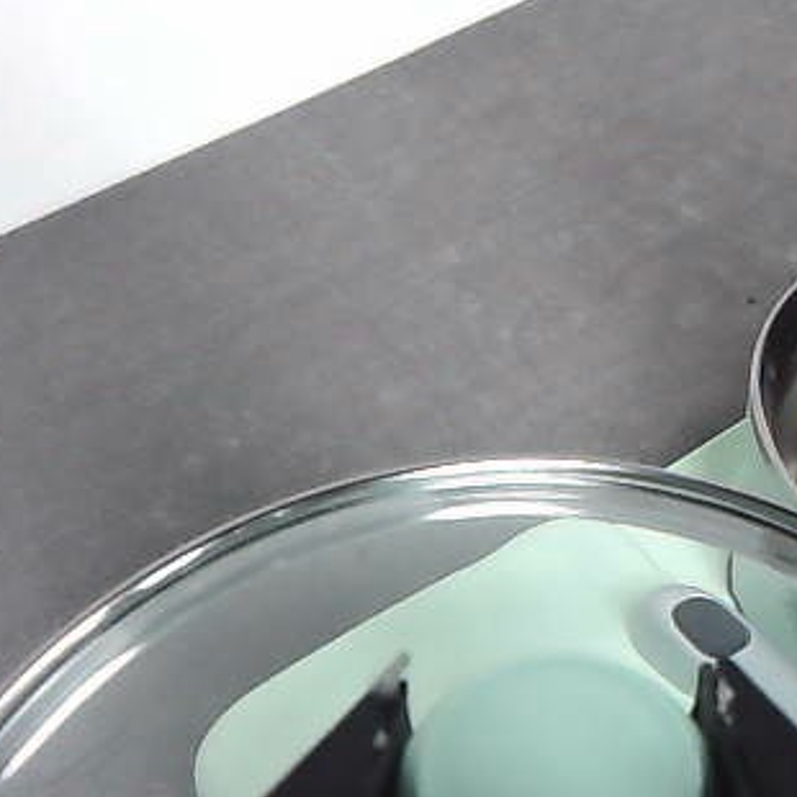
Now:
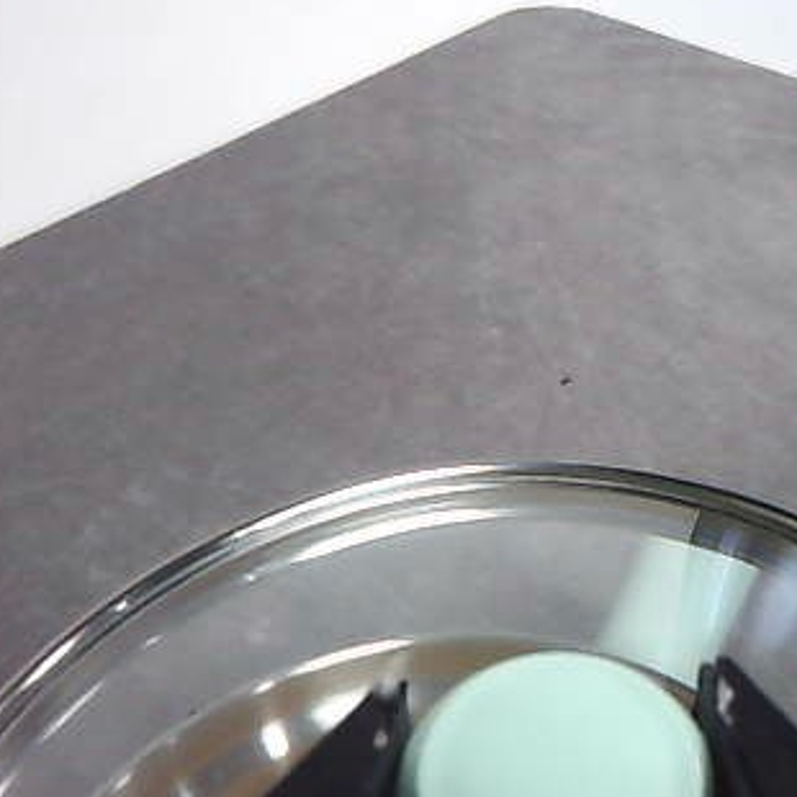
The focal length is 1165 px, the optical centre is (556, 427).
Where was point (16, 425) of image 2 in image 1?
[623, 102]
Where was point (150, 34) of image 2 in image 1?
out of view
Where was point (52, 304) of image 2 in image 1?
[641, 15]
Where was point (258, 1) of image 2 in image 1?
out of view
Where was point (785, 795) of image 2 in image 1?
on the gripper
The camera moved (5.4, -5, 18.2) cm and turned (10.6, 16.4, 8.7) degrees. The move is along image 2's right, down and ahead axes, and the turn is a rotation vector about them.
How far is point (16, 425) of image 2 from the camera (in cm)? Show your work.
Match in image 1: (623, 102)
Lens distortion: small
Without the rotation = (623, 102) rotated by (-10.6, -16.4, -8.7) degrees = (254, 339)
Disparity in x = 254 - 16 = 238 px
Pixels from centre = 254 - 556 = -302 px
Depth = (focal length * move right - pixels from centre * move ahead) / disparity = (1165 * 5.4 - (-302) * 18.2) / 238 = (6291 - (-5496.4)) / 238 = 11787.4 / 238 = 49.5 cm
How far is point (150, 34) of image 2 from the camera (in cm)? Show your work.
Match in image 1: out of view, so can't triangulate
Depth by eye ~ 63.1 cm
